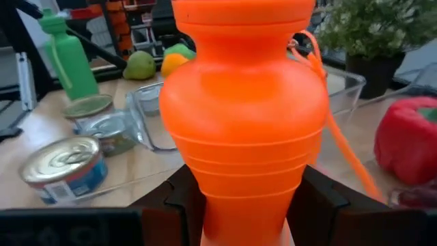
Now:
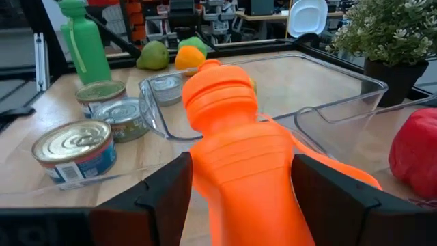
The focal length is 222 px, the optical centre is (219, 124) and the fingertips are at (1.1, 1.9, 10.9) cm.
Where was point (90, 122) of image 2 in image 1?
[78, 139]
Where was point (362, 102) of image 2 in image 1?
[346, 96]
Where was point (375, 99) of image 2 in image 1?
[355, 94]
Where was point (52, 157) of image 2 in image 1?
[41, 177]
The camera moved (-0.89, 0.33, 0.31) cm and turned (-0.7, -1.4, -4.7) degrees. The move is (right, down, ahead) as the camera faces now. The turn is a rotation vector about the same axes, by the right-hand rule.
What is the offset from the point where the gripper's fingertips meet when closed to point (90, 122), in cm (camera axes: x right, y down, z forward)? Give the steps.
In image 1: (78, 139)
Lens distortion: small
Corrected for the turn = (78, 139) rotated by (0.7, 1.4, 4.7) degrees = (85, 125)
Disparity in x = 85 - 90 = -5 px, too small to triangulate
Depth by eye ~ 29.5 cm
Right of the camera ~ -17.3 cm
Down from the camera ~ -0.3 cm
From the fingertips = (right, down, depth) - fingertips = (-17.3, -0.3, 29.5) - (1.1, 1.9, 10.9) = (-18.4, -2.2, 18.6) cm
Would the fingertips close on that exact spot? no
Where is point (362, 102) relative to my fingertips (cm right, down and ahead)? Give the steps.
In image 1: (346, 96)
Lens distortion: small
Corrected for the turn = (346, 96) rotated by (0.7, 1.4, 4.7) degrees = (355, 104)
Disparity in x = 355 - 362 = -7 px, too small to triangulate
Depth by eye ~ 20.3 cm
Right of the camera ~ 13.2 cm
Down from the camera ~ -2.1 cm
From the fingertips = (right, down, depth) - fingertips = (13.2, -2.1, 20.3) - (1.1, 1.9, 10.9) = (12.1, -4.0, 9.4) cm
Would the fingertips close on that exact spot? no
